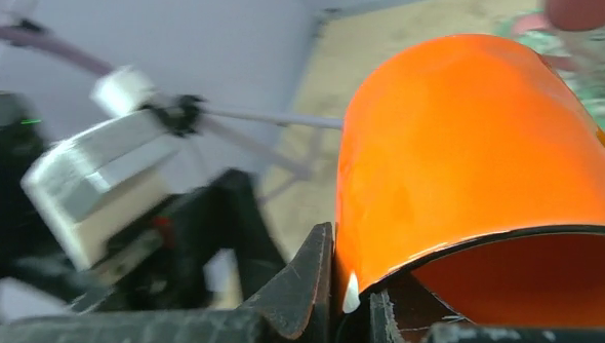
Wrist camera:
Prompt: I need to know if point column 154, row 39 is closer than 70 inches to the camera.
Response: yep

Prompt: How far away from the viewer does point column 252, row 288 sit?
Response: About 11.0 inches.

Prompt: Work out how far point column 54, row 141 is from the camera's viewpoint.
Response: Approximately 27.4 inches.

Prompt: the depth at point column 370, row 38?
Response: I'd estimate 30.1 inches.

